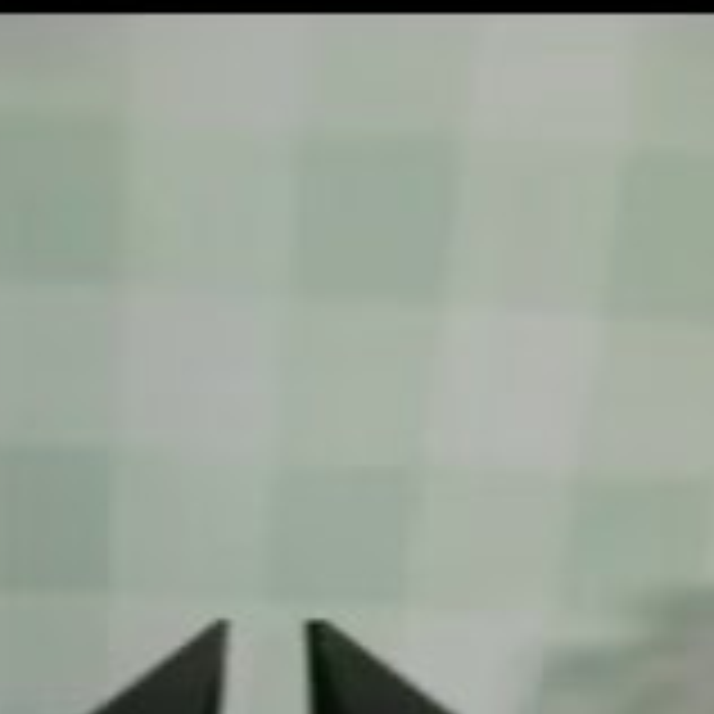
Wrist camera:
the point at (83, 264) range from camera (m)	0.258
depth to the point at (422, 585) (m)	0.286
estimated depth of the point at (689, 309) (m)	0.283
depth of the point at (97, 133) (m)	0.252
